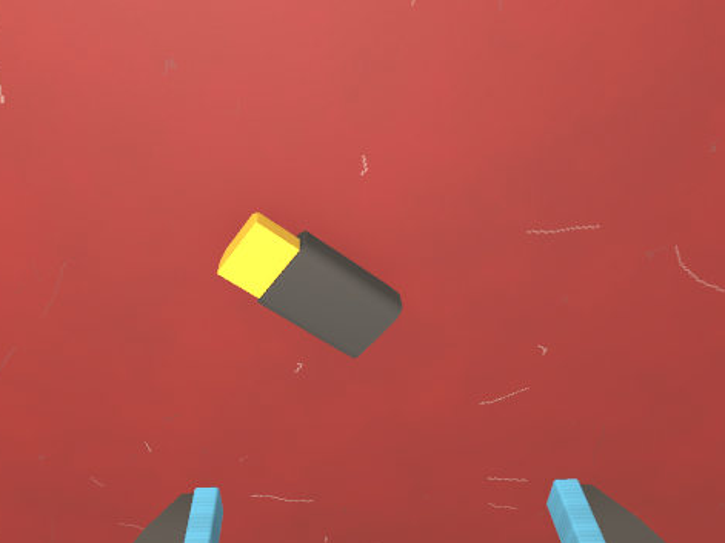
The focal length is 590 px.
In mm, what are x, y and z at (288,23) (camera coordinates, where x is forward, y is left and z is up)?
(151, 19, 62)

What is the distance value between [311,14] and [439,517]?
212 millimetres

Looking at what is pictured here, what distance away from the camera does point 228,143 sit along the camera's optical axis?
0.166 meters

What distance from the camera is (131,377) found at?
0.206 metres

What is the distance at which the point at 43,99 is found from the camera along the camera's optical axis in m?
0.155

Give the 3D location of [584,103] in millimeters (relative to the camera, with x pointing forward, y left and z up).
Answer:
(169, -60, 46)

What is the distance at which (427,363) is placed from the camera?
21.3 centimetres

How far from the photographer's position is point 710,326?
214mm

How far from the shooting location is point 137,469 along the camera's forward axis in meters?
0.232

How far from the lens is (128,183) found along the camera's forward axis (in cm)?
16.9

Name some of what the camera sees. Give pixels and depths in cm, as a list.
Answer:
- plug (310, 285): 17.6 cm

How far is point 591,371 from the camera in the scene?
0.221 meters

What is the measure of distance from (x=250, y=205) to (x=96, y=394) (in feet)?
0.321
